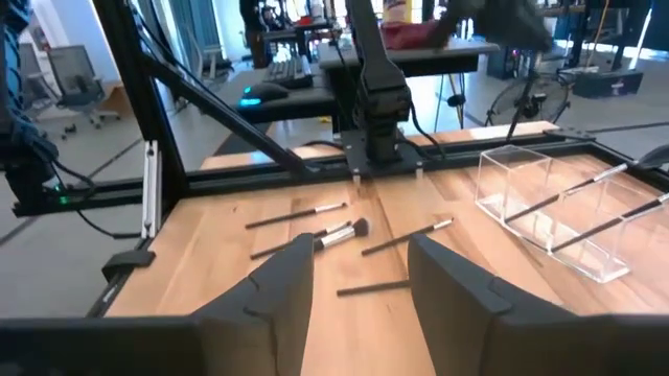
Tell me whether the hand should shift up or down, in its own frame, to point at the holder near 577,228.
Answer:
Down.
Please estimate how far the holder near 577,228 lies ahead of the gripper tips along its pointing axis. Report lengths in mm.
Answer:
Roughly 274 mm.
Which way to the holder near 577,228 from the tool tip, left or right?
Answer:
Right.
